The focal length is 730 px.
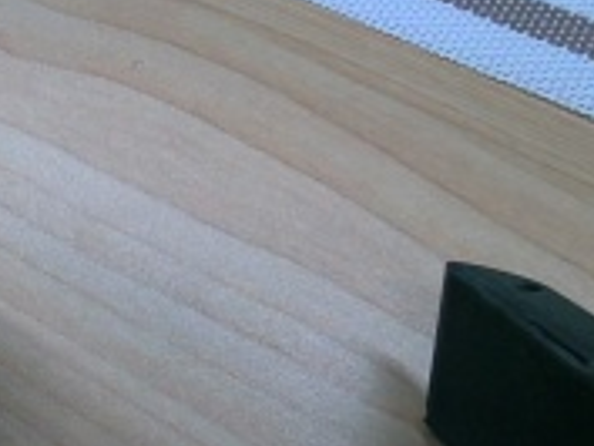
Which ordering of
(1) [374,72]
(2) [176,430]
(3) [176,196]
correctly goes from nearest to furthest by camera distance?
(2) [176,430] < (3) [176,196] < (1) [374,72]

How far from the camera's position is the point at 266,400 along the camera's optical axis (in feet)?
0.35

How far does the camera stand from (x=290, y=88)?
0.464 ft

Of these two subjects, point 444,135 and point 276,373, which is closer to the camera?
point 276,373

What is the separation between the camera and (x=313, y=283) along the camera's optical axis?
120 millimetres

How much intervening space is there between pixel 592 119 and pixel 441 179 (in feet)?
0.11

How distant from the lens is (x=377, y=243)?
127mm

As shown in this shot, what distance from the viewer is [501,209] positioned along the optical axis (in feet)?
0.44

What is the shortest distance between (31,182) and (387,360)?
65mm

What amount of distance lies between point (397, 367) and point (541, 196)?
0.04m

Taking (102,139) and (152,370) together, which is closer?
(152,370)

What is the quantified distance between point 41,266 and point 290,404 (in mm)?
44

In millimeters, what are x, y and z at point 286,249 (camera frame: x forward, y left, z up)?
(123, 2, -4)

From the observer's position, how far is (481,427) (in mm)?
86

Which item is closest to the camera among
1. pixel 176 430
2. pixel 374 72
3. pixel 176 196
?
pixel 176 430

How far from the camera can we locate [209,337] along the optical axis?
11.2 cm

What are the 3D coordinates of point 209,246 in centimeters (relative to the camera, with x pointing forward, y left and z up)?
(12.0, 1.4, -0.4)

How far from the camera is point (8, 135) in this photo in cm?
12.4

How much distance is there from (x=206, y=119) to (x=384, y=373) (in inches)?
2.15

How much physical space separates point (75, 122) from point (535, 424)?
0.293 feet

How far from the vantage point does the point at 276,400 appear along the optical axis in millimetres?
109

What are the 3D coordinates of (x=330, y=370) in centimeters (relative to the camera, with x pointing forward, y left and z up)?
(11.3, -0.5, -2.2)
